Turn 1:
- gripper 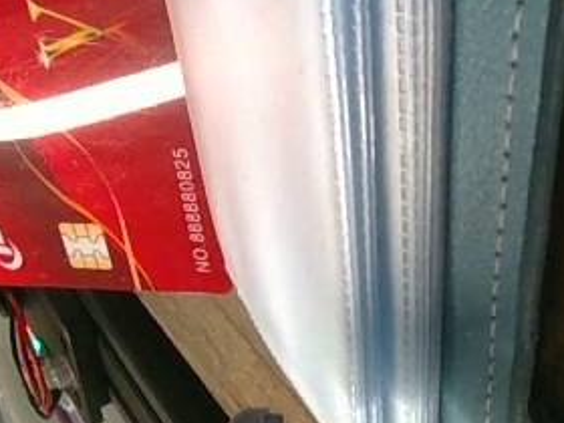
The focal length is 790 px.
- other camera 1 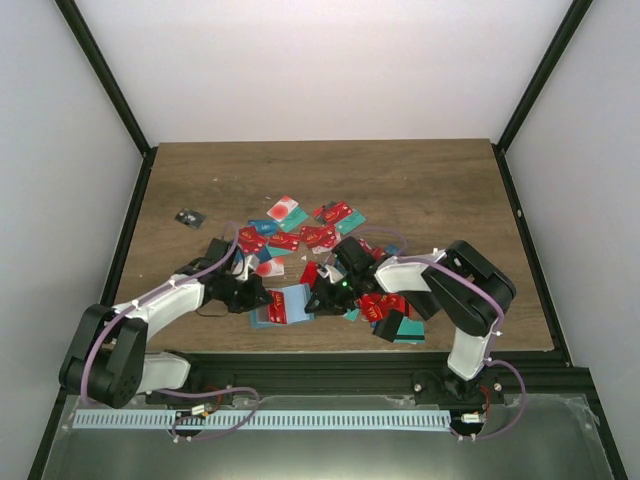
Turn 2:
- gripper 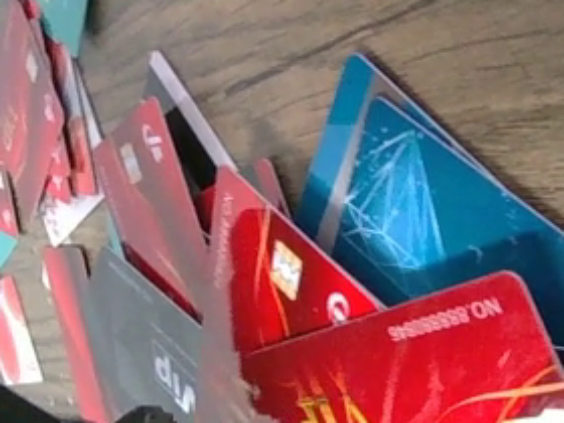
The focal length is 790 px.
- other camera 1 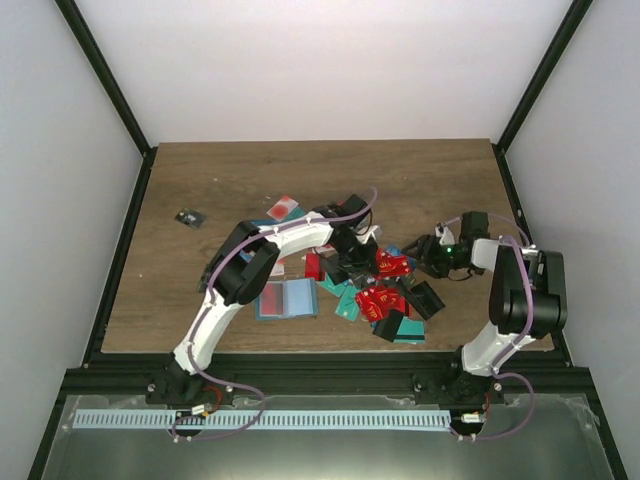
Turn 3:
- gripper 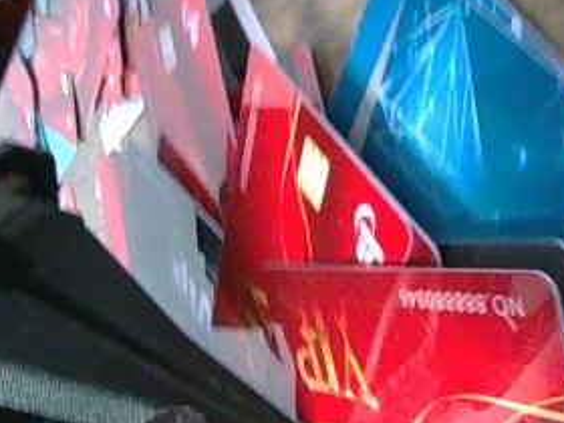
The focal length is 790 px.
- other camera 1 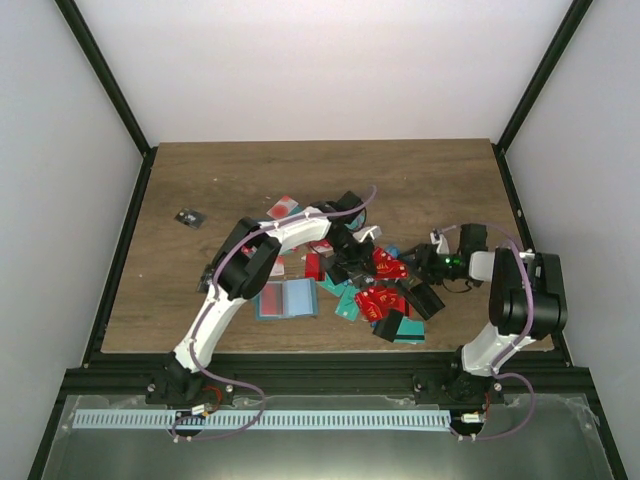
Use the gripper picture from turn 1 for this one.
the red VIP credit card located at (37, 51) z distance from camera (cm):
12.7
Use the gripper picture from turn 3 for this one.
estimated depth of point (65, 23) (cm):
33.4
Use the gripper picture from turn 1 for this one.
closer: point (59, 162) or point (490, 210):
point (490, 210)
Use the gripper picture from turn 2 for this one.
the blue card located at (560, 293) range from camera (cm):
11.4
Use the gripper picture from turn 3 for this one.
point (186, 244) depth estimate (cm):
22.1
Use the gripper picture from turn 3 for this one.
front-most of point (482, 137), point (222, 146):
point (482, 137)
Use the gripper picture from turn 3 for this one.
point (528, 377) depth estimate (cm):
10.0
